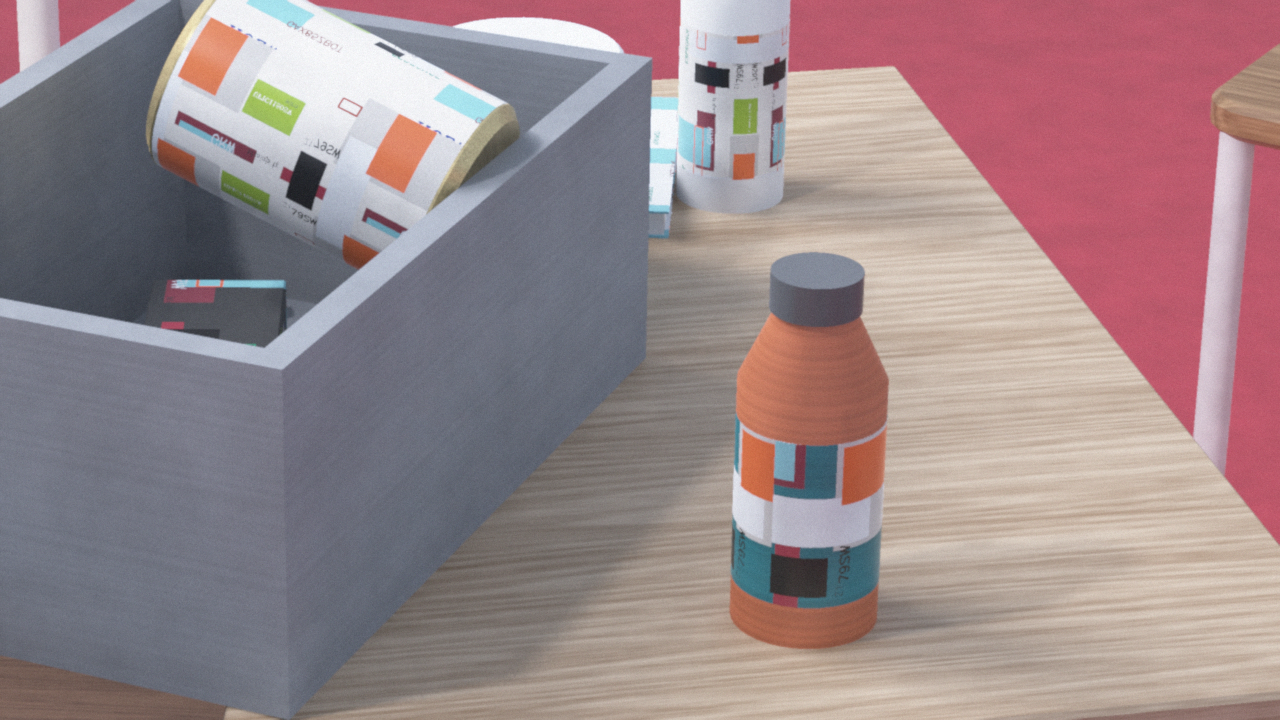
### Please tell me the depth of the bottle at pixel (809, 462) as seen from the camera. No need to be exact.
1.2 metres

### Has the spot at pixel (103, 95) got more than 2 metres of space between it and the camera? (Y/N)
N

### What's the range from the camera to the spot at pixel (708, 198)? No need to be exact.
1.6 metres

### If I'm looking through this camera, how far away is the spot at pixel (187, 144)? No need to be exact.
1.3 metres

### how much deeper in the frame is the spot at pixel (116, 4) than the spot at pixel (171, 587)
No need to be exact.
3.4 metres

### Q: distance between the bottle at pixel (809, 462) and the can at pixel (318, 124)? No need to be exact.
0.2 metres

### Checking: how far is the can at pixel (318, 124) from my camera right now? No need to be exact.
1.3 metres

